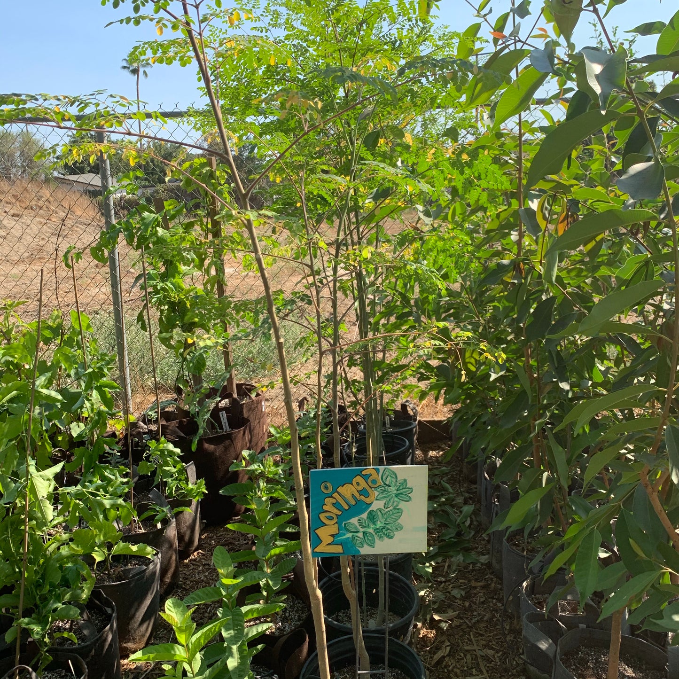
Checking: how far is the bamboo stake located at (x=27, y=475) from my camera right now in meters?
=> 2.78 metres
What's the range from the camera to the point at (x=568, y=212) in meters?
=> 2.75 metres
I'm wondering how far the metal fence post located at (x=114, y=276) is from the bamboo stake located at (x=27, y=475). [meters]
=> 2.31 metres
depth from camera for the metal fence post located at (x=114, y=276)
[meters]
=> 4.95 metres
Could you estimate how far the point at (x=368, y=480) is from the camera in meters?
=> 2.53 metres
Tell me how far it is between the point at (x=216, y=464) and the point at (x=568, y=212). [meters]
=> 2.18 metres
